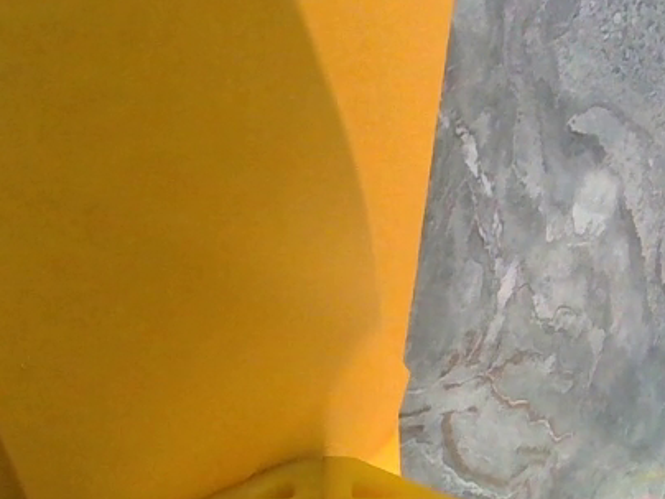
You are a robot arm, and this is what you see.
pixel <165, 150> further from lens than pixel <328, 313>
Return a boolean.

False

pixel <639, 119> further from lens than pixel <478, 396>
Return a boolean.

True

pixel <598, 377> further from lens than pixel <69, 119>
Return a boolean.

True

Find the depth of pixel <591, 183>. (Unit: centimeters) Leave out the unit.

14.0

Pixel <478, 396> and pixel <69, 119>: distance, in centimeters? Leave out the unit.

9.7

